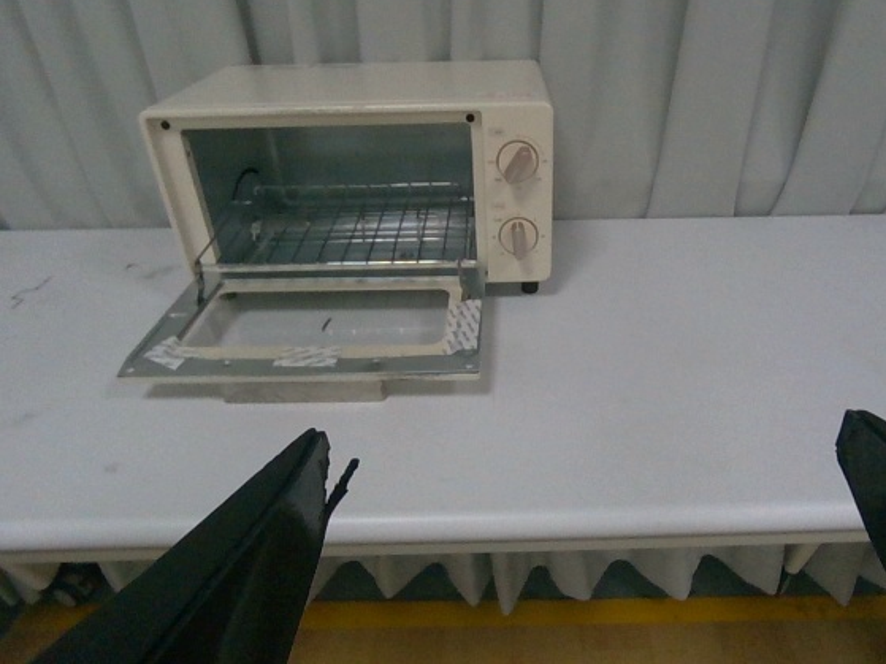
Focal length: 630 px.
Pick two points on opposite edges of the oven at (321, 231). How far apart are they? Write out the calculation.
True size ≈ 34.8 cm
Edges: (175, 231), (550, 231)
Size in pixels = 550 - 175 = 375 px
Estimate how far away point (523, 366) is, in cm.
55.7
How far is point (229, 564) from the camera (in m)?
0.071
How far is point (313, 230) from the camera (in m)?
0.698
